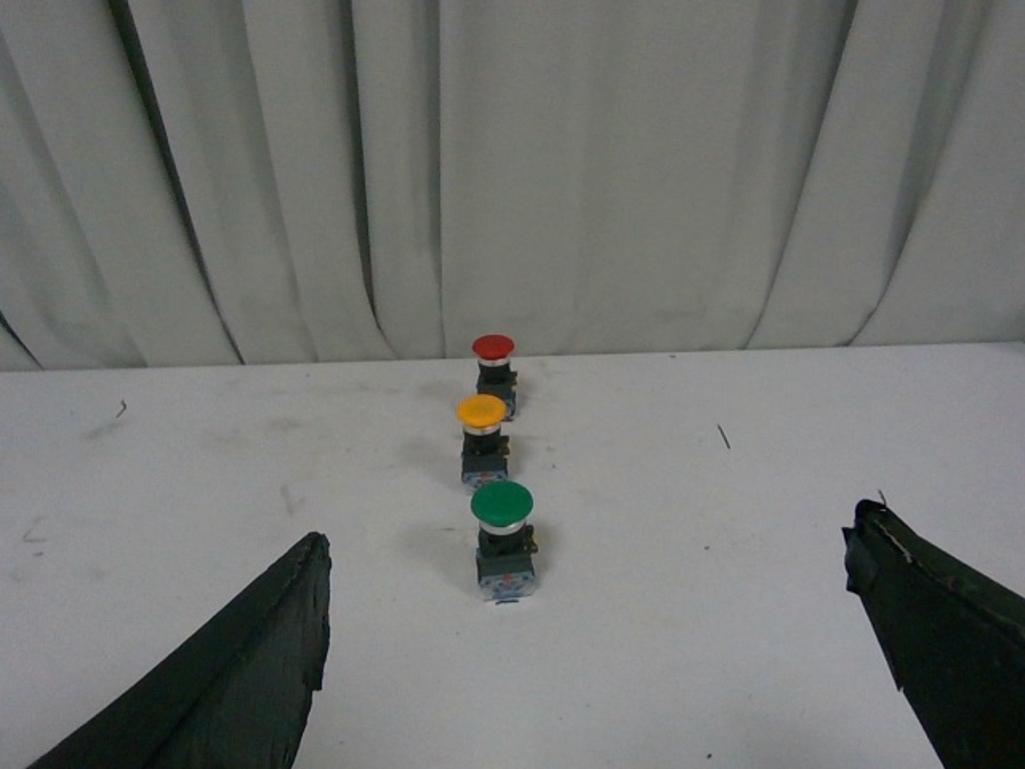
The span of the green button at (500, 503) from edge to edge is 37 mm.
Of the yellow cap and the red-capped button at (492, 348), the camera is farther from the red-capped button.
Measured from the camera, the green button at (500, 503) is 393 mm away.
